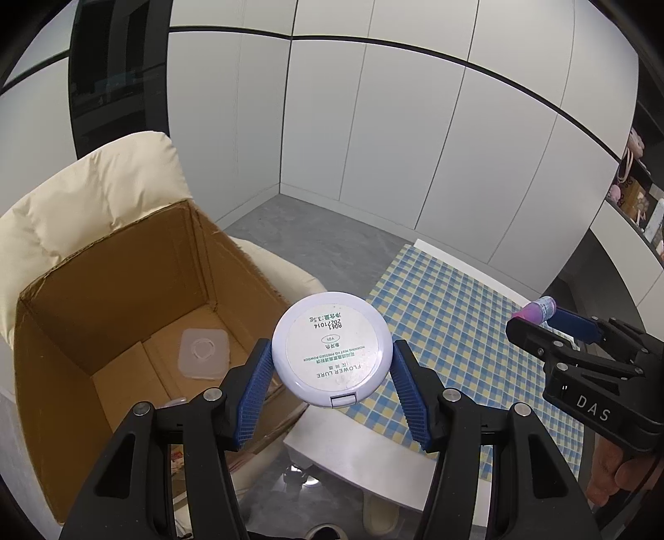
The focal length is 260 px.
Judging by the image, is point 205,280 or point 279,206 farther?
point 279,206

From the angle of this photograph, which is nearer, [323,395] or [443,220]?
[323,395]

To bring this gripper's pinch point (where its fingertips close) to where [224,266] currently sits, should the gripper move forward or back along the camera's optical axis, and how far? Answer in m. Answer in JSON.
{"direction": "forward", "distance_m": 0.175}

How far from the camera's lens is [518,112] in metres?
0.702

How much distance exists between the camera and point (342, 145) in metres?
1.236

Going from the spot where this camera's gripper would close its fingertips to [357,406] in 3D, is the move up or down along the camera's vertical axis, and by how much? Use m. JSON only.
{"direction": "down", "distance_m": 0.137}

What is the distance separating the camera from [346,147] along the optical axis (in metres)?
1.236

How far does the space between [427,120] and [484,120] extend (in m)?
0.274

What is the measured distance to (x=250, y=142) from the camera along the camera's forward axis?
45.30 inches

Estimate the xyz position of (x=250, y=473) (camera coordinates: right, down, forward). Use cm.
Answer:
(-11.5, 27.7, 27.7)

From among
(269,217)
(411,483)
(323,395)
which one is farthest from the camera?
(269,217)

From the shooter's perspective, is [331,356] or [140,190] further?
[140,190]

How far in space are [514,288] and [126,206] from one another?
5.760 feet

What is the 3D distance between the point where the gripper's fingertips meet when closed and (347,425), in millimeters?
230

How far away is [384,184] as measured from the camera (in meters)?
1.275

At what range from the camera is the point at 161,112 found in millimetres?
612

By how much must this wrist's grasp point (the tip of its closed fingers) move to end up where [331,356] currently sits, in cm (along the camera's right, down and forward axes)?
(0.1, -0.1, -2.2)

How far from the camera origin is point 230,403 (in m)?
0.071

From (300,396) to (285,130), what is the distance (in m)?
1.553

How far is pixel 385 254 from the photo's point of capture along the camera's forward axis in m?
1.318

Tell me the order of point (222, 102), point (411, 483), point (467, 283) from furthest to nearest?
point (222, 102), point (467, 283), point (411, 483)

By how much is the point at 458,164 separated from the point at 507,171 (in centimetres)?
25.4

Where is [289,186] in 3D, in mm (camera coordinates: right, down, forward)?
(-262, -611, 1566)

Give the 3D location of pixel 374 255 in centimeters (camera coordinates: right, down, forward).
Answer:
(22.9, -13.1, 129.5)

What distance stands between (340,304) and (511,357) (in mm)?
471

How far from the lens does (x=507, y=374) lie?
0.369 metres

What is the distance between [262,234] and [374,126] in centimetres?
81.1
